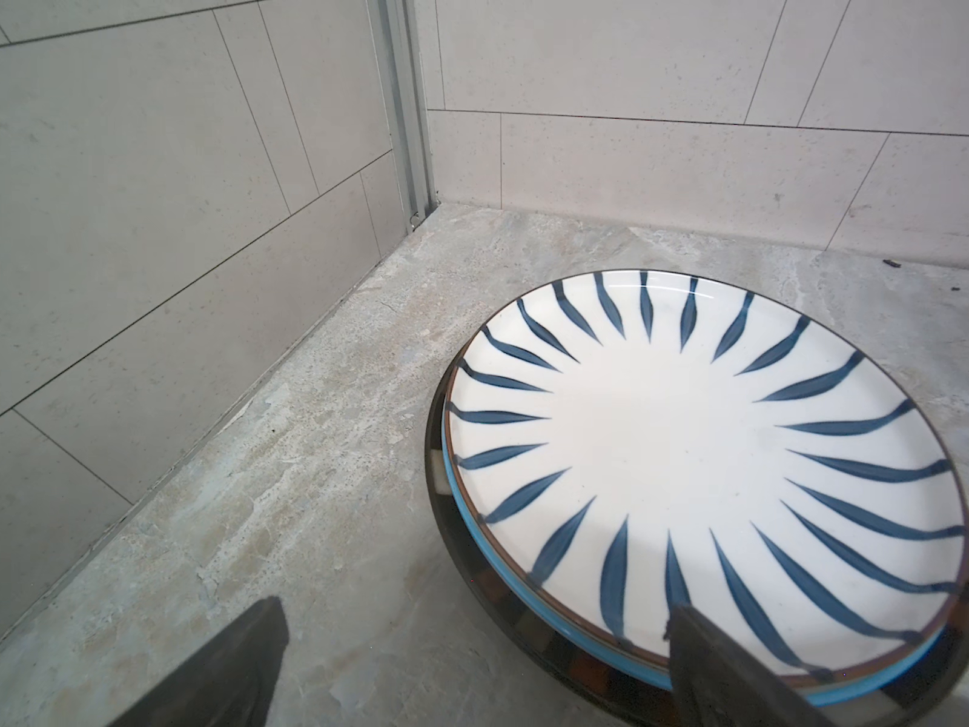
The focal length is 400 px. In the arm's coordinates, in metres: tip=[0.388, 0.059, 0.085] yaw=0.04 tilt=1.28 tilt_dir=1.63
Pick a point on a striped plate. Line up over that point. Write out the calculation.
Striped plate: pixel (688, 441)
Going straight down, the gripper lands at: (485, 702)
Offset right in the picture ≈ 0.095 m
Offset up in the picture ≈ 0.082 m
Picture right, in the arm's axes = (cos(yaw), sin(yaw)) = (cos(0.04), sin(0.04)) = (0.999, 0.040)
Picture up, in the arm's axes = (-sin(yaw), cos(yaw)) = (-0.040, 0.999)
Move = offset right * picture right + offset up * picture up = 0.095 * (0.999, 0.040) + 0.082 * (-0.040, 0.999) = (0.092, 0.086) m
Target = tip + move = (0.388, 0.059) + (0.092, 0.086) = (0.480, 0.145) m
Distance to move = sqrt(0.092^2 + 0.086^2) = 0.126 m
Lined up before the move (within 0.02 m)? 0.126 >= 0.02, so no
